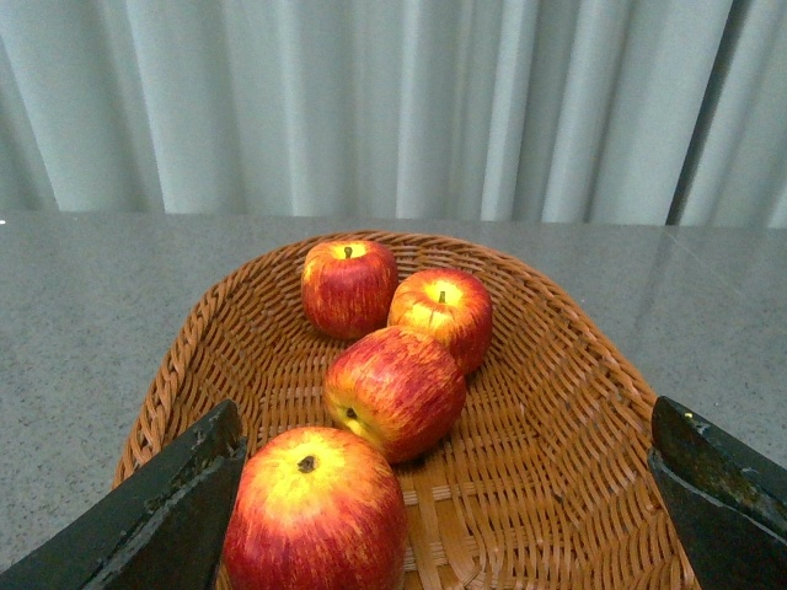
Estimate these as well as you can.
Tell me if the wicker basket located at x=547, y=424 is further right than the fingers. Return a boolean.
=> True
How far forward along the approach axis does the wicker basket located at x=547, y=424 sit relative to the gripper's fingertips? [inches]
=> 5.1 inches.
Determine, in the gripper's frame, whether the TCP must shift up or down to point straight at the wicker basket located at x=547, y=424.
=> Down.
